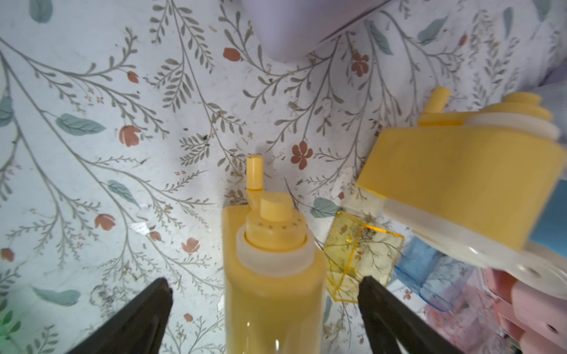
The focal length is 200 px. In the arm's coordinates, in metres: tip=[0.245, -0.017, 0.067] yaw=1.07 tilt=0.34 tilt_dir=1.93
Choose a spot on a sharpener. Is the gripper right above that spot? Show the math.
Sharpener: at (270, 276)
Spot straight below the gripper: (270, 287)
Error right in the image ≈ -0.004 m
Error up in the image ≈ 0.018 m
Image right, in the arm's axes = (cos(yaw), sin(yaw)) = (cos(1.07), sin(1.07)) = (0.480, 0.877)
Image up, in the arm's axes = (-sin(yaw), cos(yaw)) = (-0.877, 0.480)
Move = error right × image right + error up × image up = -0.004 × (0.480, 0.877) + 0.018 × (-0.877, 0.480) = (-0.018, 0.005) m
New position = tip + move = (0.245, -0.017) + (-0.018, 0.005) = (0.227, -0.012) m
Length of the move = √((-0.018)² + 0.005²) = 0.019 m
Lined up (within 0.02 m)? 0.019 < 0.02, so yes
